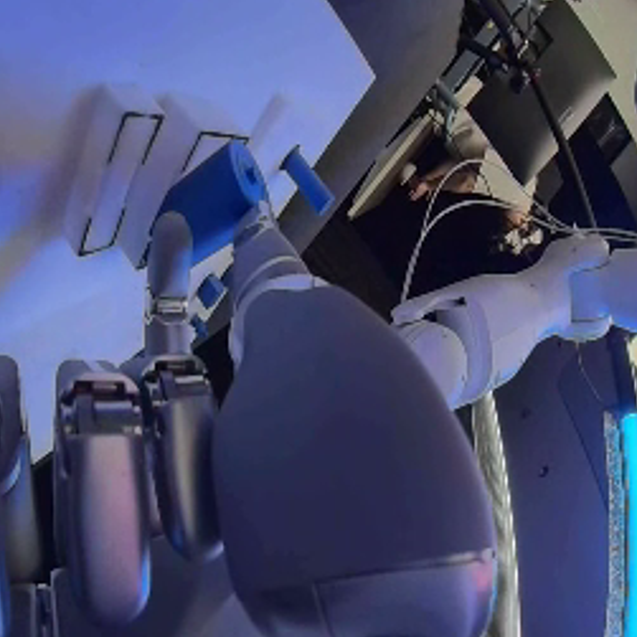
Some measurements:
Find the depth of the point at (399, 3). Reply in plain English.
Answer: The depth is 23.0 cm.
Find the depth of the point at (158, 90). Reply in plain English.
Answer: The depth is 10.2 cm.
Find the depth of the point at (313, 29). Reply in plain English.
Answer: The depth is 15.6 cm.
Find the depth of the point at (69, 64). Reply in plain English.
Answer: The depth is 6.7 cm.
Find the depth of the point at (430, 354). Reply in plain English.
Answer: The depth is 34.5 cm.
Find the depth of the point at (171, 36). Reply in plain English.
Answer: The depth is 9.1 cm.
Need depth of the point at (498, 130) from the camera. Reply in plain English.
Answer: The depth is 124.1 cm.
